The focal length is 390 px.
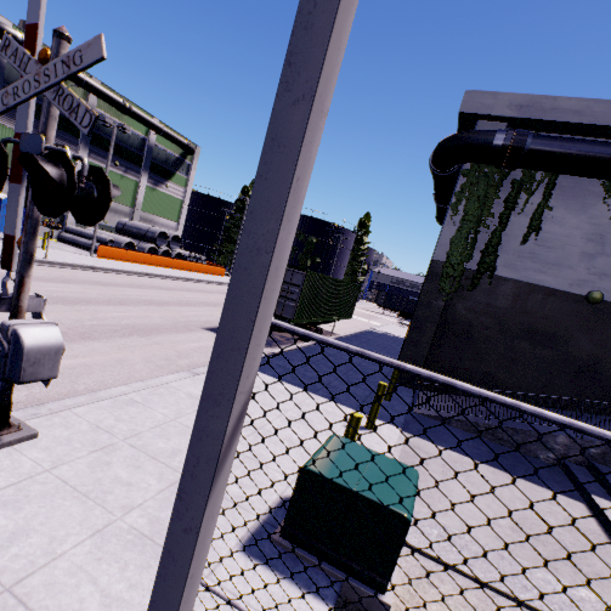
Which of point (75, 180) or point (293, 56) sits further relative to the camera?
point (75, 180)

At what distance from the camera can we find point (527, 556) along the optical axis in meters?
6.08

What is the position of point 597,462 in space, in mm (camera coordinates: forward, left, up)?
(10771, -7709, -4210)

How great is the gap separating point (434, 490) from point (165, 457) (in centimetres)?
502

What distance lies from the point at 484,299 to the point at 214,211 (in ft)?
215

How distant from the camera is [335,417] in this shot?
964cm

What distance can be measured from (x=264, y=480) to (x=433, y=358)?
438 inches

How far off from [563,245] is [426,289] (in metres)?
4.55

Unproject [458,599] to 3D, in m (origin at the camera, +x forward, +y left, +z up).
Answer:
(4.82, -1.91, -3.70)

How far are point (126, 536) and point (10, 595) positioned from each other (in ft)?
3.75

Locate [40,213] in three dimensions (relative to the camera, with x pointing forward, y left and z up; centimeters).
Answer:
(431, 305, 106)

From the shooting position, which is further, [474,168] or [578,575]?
[474,168]

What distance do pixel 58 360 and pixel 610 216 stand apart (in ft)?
53.4

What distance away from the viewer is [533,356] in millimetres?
14395

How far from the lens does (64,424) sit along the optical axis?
569 cm

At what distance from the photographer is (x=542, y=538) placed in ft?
22.3

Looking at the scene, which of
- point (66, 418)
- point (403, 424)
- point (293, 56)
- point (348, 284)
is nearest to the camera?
point (293, 56)

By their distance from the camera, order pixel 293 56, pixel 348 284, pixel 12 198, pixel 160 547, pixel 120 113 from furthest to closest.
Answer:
pixel 120 113, pixel 348 284, pixel 12 198, pixel 160 547, pixel 293 56

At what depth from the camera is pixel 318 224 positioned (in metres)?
65.7

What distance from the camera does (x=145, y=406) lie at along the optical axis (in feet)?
23.4

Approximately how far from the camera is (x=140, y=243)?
3847cm

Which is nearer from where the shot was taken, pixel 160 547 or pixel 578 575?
pixel 160 547

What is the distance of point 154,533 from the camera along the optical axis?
4.11 meters
